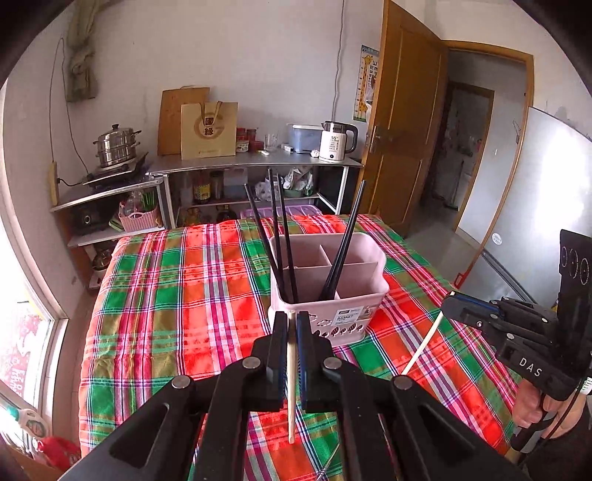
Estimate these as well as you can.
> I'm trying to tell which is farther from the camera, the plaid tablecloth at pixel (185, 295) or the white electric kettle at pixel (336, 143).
The white electric kettle
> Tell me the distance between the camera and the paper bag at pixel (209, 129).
1.012 meters
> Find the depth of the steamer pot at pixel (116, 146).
0.807 meters
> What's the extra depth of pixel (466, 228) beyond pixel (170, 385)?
2.221 meters
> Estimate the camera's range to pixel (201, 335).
0.310 meters
